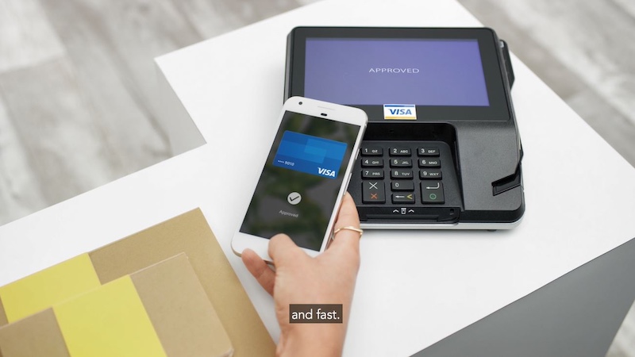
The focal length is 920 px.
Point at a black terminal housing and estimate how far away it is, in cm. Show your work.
Location: (439, 127)
Edges: (298, 27), (520, 217)
Apparent size = √((520 − 298)² + (217 − 27)²) = 292 px
Physical size ≈ 24.0 cm
Depth = focal length × physical size ÷ apparent size = 920 × 24.0 ÷ 292 = 75.6 cm
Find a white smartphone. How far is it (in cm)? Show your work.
Location: (303, 176)
Edges: (263, 259), (338, 105)
Apparent size = √((338 − 263)² + (259 − 105)²) = 171 px
Physical size ≈ 13.6 cm
Depth = focal length × physical size ÷ apparent size = 920 × 13.6 ÷ 171 = 73.2 cm
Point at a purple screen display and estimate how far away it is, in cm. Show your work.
Location: (396, 71)
Edges: (305, 68), (483, 74)
Apparent size = √((483 − 305)² + (74 − 68)²) = 178 px
Physical size ≈ 15.5 cm
Depth = focal length × physical size ÷ apparent size = 920 × 15.5 ÷ 178 = 80.1 cm
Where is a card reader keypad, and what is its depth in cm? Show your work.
Location: (406, 182)
Edges: (351, 179), (459, 186)
Apparent size = √((459 − 351)² + (186 − 179)²) = 108 px
Physical size ≈ 8.7 cm
Depth = focal length × physical size ÷ apparent size = 920 × 8.7 ÷ 108 = 74.1 cm
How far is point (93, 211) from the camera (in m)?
0.756
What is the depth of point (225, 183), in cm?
77.8
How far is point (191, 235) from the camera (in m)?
0.739
